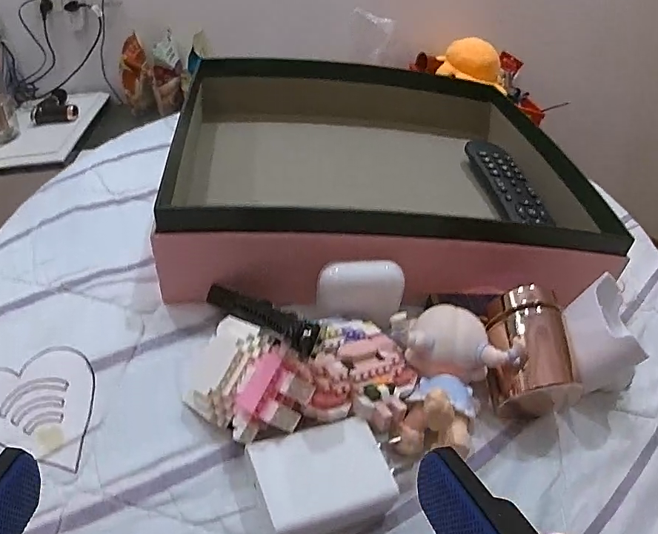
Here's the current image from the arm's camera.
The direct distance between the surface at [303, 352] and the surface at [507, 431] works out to 4.4 inches.
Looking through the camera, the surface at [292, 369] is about 6.8 inches away.
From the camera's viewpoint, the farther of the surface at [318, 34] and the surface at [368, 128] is the surface at [318, 34].
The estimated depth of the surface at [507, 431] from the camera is 7.9 inches.
